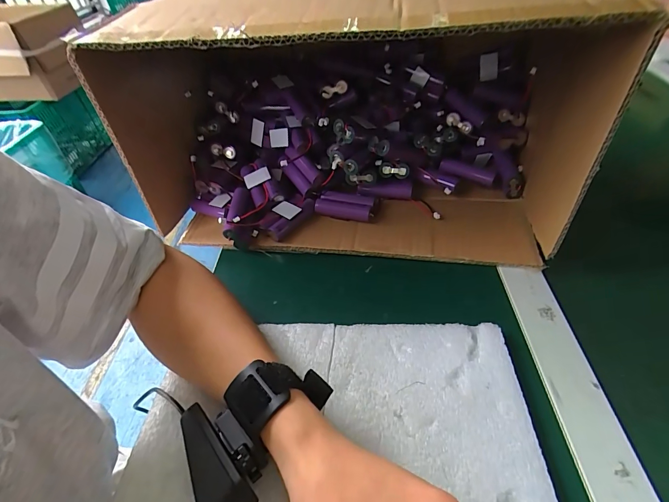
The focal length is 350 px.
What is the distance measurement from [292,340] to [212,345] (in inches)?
3.00

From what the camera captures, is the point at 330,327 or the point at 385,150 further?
the point at 385,150

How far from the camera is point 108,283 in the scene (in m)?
0.26

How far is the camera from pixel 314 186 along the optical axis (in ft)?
1.36

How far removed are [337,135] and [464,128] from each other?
15.8 centimetres

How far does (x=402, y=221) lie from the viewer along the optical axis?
1.339 feet

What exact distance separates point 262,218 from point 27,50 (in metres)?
1.85

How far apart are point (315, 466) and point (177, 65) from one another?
44.7cm

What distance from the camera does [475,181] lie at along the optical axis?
0.43 metres

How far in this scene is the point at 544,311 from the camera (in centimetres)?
32.0

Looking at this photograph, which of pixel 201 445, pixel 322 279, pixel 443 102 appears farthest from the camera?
pixel 443 102

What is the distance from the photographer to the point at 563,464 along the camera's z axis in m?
0.23

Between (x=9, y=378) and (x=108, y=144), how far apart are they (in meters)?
2.29

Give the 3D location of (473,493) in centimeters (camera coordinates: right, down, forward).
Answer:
(8.7, 15.1, 22.0)

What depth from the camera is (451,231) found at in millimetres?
400

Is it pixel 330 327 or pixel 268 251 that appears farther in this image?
pixel 268 251

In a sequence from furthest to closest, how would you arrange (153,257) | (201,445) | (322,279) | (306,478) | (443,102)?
(443,102), (322,279), (153,257), (201,445), (306,478)

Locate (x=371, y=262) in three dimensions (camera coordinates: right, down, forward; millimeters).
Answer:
(40, 12, 378)

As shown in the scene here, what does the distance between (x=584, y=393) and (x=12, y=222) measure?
1.306ft

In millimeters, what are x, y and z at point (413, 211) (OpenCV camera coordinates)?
(94, -47, 418)

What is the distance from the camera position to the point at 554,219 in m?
0.36

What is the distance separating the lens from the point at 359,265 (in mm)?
377

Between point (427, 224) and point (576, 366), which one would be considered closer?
point (576, 366)
